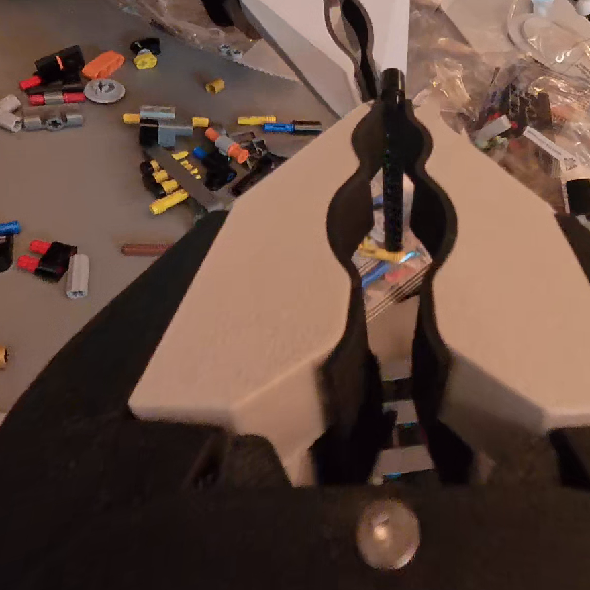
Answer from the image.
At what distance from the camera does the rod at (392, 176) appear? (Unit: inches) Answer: The rod at (392, 176) sits about 5.2in away.
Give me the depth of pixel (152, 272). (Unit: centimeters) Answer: It's 8.9cm away.
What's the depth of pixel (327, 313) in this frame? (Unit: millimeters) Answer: Looks like 79mm.
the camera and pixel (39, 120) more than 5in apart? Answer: Yes.
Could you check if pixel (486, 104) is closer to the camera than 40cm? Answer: Yes.
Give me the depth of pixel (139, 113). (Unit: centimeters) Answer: The camera is 27.3cm from pixel (139, 113).
